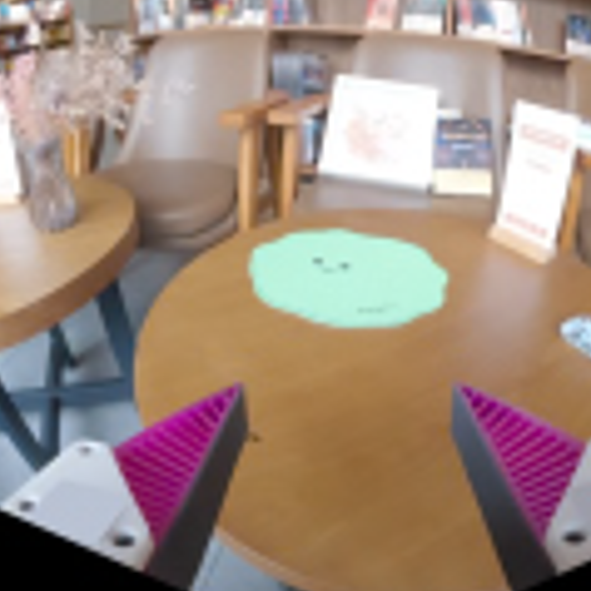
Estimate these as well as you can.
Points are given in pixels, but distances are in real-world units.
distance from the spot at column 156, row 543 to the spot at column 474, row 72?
128.2 cm
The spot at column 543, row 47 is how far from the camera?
169.5 cm
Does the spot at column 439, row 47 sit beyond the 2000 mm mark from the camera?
no
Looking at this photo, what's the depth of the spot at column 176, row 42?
122.6 cm
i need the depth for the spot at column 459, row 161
103.4 cm
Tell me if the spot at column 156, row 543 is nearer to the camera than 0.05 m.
no
